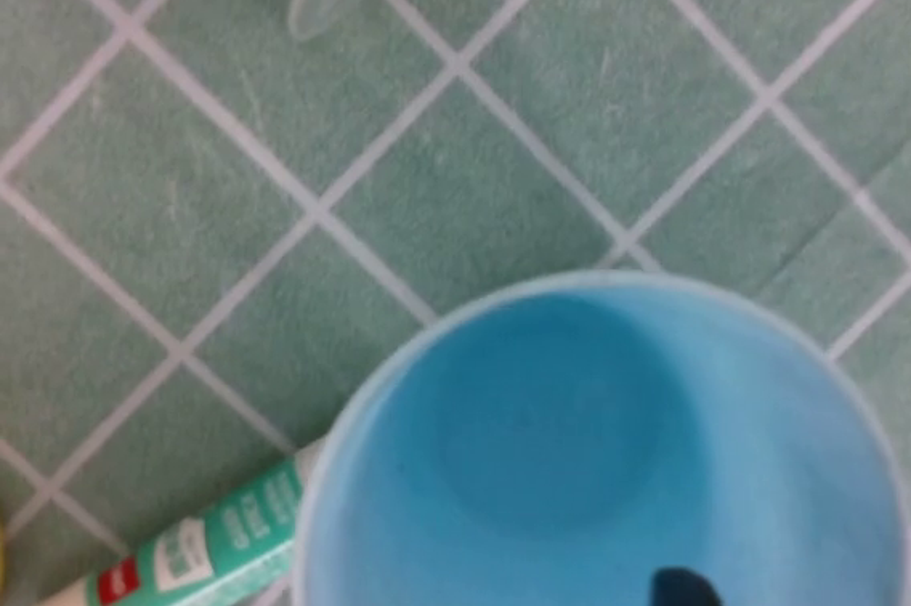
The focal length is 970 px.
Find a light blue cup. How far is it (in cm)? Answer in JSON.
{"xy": [586, 432], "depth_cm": 22.1}
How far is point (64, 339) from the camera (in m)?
0.214
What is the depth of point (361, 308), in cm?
21.9
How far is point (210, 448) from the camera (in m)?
0.220
